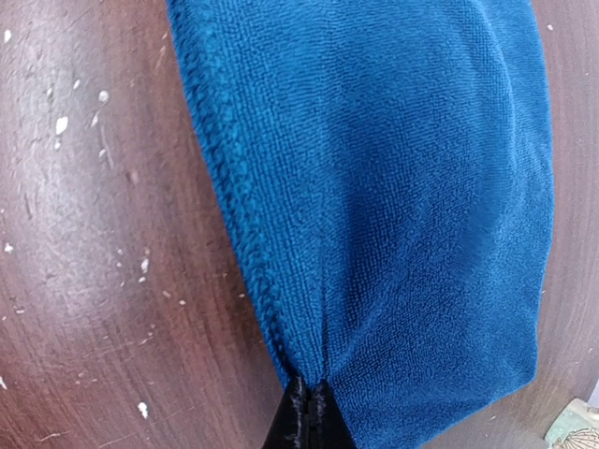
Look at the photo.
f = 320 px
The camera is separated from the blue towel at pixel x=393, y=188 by 10cm.
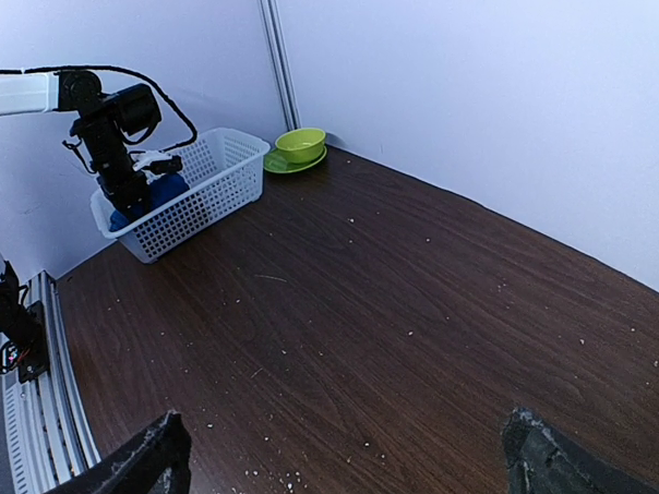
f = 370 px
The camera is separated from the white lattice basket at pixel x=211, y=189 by 63cm.
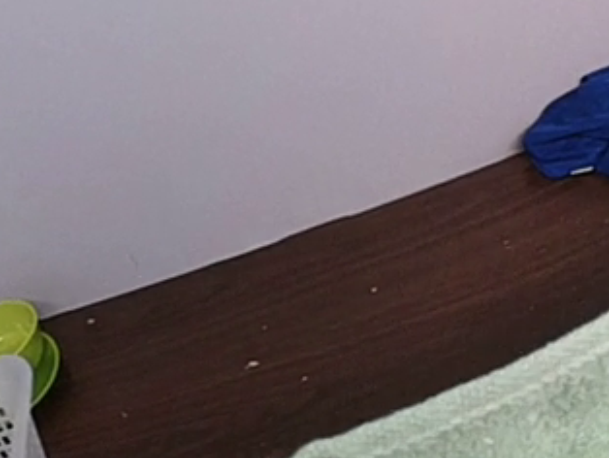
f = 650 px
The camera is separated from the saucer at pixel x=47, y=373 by 61cm.
